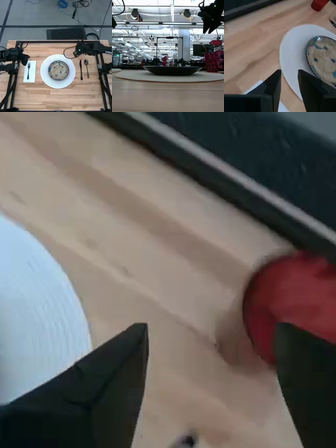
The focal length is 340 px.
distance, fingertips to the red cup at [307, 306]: 0.14m.
